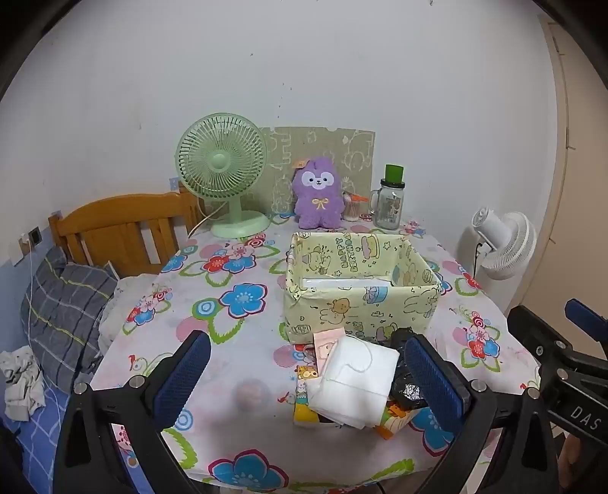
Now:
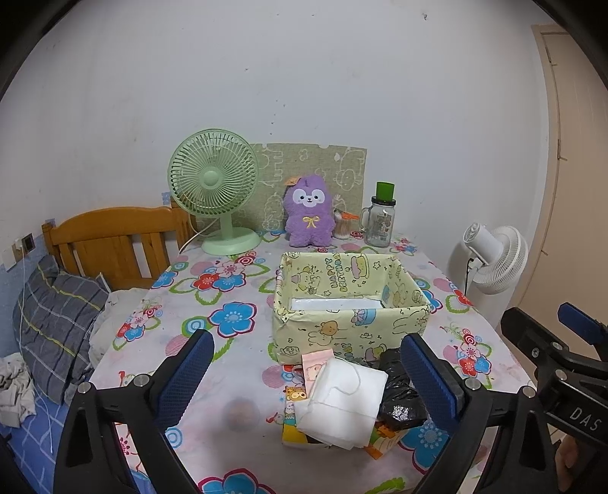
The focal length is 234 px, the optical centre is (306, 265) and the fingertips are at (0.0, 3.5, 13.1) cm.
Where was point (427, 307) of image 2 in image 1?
[438, 286]
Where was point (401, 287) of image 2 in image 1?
[411, 267]
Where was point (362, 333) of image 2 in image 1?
[373, 312]
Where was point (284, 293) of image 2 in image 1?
[296, 272]
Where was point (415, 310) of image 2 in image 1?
[426, 289]
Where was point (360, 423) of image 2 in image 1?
[372, 402]
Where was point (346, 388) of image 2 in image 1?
[358, 366]
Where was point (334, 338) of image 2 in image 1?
[346, 316]
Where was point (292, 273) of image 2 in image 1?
[302, 253]
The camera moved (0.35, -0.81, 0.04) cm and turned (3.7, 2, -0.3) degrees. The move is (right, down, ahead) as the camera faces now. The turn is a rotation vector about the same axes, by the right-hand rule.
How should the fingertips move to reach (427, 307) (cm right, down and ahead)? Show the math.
In image 1: (438, 286)
Lens distortion: too large to triangulate
Depth by eye ≈ 25.8 cm
Right of the camera ≈ 15.0 cm
Down from the camera ≈ 5.2 cm
Offset = (right, down, depth) − fingertips = (15.0, 5.2, 25.8) − (0.0, 3.5, 13.1) = (15.0, 1.7, 12.7) cm
Between the fingers? no
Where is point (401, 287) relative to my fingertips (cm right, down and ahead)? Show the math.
In image 1: (411, 267)
Lens distortion: small
With the camera's turn undone = (411, 267) rotated by (-3.7, -2, 0.3) degrees = (402, 283)
Shift in y = 283 − 287 = -4 px, too small to triangulate
Depth by eye ≈ 33.8 cm
Right of the camera ≈ 14.6 cm
Down from the camera ≈ 3.3 cm
Offset = (right, down, depth) − fingertips = (14.6, 3.3, 33.8) − (0.0, 3.5, 13.1) = (14.6, -0.2, 20.7) cm
Between the fingers? no
